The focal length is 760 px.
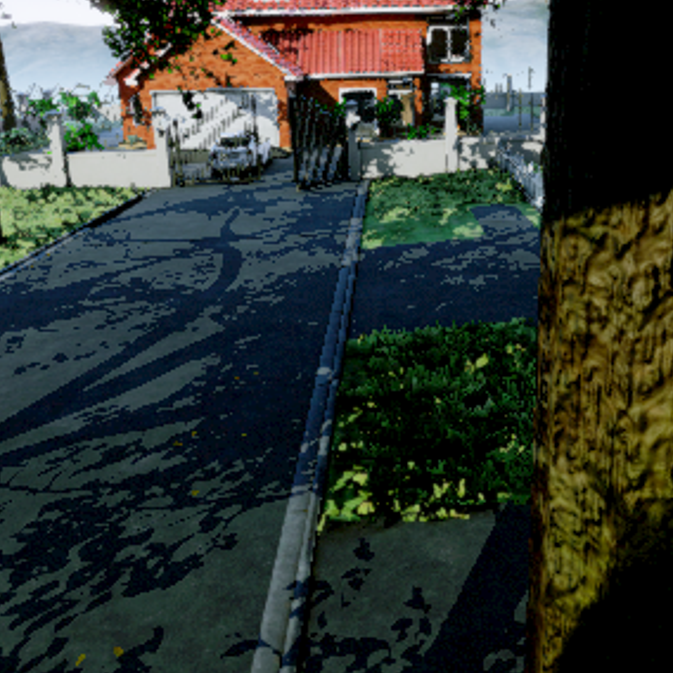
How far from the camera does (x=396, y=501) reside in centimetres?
710

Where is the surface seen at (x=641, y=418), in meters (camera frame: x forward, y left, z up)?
(1.89, -0.78, -0.21)

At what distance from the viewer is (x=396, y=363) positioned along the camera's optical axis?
9948mm

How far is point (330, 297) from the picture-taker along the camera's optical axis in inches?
527

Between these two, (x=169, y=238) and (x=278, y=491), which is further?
(x=169, y=238)

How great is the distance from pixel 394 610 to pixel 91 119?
53612 millimetres

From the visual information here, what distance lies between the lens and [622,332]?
1.87 meters

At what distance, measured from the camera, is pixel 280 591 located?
640cm

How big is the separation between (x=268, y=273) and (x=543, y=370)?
13024mm

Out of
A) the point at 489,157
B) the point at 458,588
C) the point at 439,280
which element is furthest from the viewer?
the point at 489,157

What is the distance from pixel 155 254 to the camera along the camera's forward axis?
1705cm

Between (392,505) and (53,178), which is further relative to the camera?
(53,178)

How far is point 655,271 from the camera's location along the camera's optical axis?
5.89ft

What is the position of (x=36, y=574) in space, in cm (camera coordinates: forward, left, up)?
(694, 234, -185)

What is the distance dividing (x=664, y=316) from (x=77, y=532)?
6.62 metres

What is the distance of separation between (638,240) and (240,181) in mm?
24808

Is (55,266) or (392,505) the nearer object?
(392,505)

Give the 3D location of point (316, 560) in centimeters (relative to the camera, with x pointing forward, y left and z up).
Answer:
(667, 11, -179)

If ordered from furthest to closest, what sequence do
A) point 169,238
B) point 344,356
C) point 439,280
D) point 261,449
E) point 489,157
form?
point 489,157
point 169,238
point 439,280
point 344,356
point 261,449

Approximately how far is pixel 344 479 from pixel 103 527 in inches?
85.6

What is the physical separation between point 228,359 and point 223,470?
9.95 feet

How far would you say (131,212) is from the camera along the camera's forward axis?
22.1m

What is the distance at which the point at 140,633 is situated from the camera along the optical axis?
6.13m
